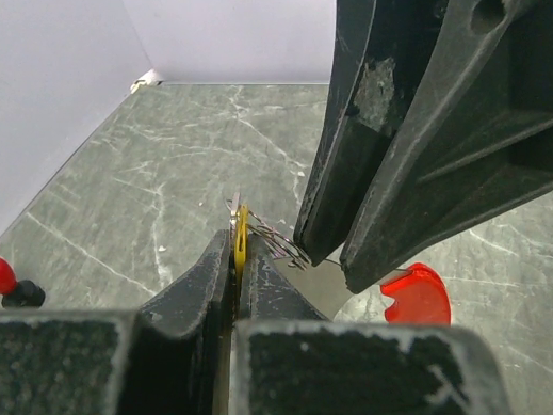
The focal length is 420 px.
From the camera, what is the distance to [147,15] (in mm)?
733

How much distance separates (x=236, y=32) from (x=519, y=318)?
0.58 meters

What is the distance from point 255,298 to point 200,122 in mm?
600

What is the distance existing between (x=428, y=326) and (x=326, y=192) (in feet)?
0.32

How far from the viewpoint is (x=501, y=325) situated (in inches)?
14.20

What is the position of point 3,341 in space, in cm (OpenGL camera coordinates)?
(-2.2, -1.1, -3.3)

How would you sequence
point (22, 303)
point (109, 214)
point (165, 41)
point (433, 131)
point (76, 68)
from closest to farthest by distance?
1. point (433, 131)
2. point (22, 303)
3. point (109, 214)
4. point (76, 68)
5. point (165, 41)

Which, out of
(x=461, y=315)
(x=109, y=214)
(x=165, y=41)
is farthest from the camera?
(x=165, y=41)

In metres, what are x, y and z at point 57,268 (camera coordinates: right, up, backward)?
(-0.274, -0.076, -0.510)

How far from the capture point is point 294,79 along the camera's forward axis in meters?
0.73

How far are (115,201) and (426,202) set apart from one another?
1.712 ft

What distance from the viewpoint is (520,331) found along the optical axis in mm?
354

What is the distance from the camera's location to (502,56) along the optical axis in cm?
11.7

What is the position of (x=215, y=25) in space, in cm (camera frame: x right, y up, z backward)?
(-10.4, 31.3, -70.1)

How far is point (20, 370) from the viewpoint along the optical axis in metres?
0.03

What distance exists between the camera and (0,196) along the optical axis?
0.59m

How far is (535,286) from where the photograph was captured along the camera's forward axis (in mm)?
377

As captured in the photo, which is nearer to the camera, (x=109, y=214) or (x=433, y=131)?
(x=433, y=131)

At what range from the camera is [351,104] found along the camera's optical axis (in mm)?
130

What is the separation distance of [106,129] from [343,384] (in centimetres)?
75.0

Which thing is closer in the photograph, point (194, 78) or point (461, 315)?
point (461, 315)

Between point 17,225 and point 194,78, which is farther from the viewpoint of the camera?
point 194,78

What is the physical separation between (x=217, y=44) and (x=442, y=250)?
0.53m
